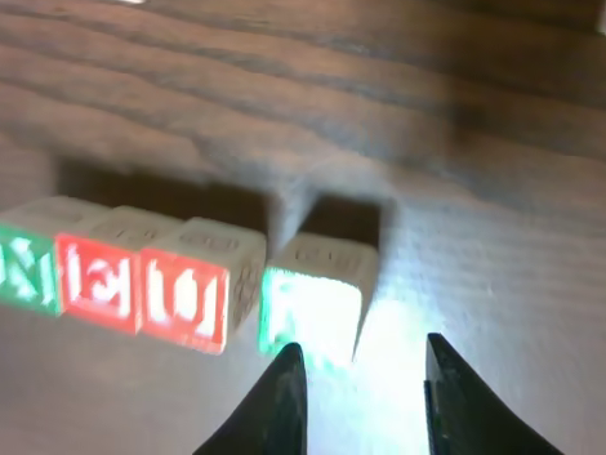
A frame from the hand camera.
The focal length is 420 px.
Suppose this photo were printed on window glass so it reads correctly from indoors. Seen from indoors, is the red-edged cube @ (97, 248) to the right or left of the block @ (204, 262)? Left
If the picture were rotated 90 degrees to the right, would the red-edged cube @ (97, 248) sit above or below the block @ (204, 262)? Above
